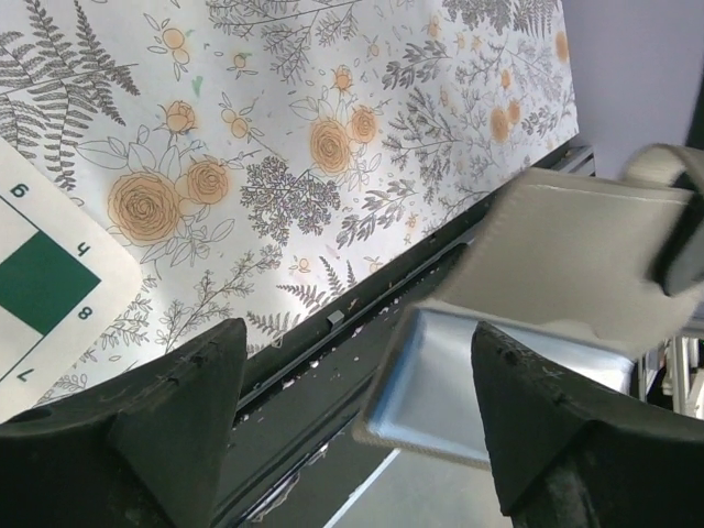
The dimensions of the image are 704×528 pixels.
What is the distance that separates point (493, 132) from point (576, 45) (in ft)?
0.908

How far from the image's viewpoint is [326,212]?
35.6 cm

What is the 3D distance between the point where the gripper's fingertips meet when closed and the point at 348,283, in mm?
226

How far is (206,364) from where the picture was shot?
4.42 inches

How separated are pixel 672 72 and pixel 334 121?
20.91 inches

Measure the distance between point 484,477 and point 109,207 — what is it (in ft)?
1.562

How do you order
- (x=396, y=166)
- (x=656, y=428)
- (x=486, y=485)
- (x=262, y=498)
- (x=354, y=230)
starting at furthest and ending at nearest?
(x=486, y=485) > (x=396, y=166) > (x=354, y=230) > (x=262, y=498) > (x=656, y=428)

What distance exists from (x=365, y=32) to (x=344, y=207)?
5.66 inches

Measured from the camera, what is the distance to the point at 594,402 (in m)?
0.080

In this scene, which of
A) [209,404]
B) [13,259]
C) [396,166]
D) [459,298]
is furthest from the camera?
[396,166]

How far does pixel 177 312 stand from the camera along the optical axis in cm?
27.9

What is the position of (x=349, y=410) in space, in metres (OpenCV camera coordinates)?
(-0.002, 0.118, 0.378)

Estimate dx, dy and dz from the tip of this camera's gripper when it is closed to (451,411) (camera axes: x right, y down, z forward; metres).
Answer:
(0.038, 0.038, 0.036)

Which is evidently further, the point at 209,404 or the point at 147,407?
the point at 209,404

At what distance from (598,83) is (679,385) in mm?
917

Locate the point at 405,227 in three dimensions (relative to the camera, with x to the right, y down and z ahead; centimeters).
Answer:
(4.8, -3.3, 42.2)

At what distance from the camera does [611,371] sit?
185mm

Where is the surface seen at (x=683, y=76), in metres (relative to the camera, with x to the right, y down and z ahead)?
(0.438, -0.248, 0.612)

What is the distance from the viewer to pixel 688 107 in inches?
24.63

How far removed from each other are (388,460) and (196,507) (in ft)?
1.087

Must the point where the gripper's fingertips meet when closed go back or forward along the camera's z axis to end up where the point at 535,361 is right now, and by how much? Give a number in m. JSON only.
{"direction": "back", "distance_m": 0.045}

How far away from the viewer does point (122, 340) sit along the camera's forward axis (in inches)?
10.15

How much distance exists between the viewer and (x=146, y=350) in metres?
0.267

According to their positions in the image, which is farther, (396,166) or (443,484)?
(443,484)

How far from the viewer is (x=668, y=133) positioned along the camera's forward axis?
653 millimetres

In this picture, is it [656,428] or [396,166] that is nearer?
[656,428]

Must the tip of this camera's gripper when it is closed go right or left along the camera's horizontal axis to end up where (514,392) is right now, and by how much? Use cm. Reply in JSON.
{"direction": "right", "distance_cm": 3.5}
